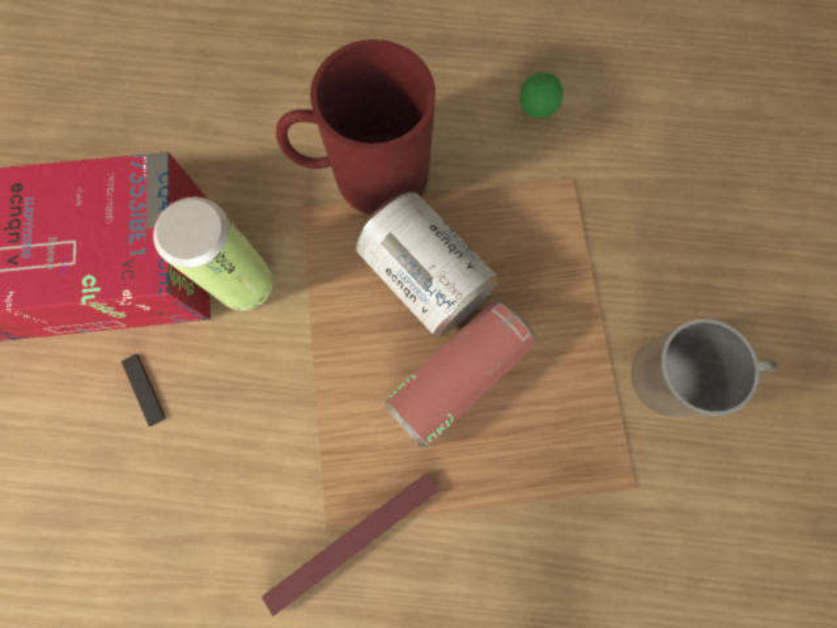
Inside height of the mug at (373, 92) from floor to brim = 121 mm
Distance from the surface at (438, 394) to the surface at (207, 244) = 206 mm
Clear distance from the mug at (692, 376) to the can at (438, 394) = 94 mm
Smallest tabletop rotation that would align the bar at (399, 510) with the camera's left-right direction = 36 degrees
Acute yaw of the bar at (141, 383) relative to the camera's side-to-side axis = 61 degrees
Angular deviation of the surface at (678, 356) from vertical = 90 degrees
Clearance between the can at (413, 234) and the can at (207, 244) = 82 mm
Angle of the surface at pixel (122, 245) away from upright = 90 degrees
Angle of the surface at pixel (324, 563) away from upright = 90 degrees
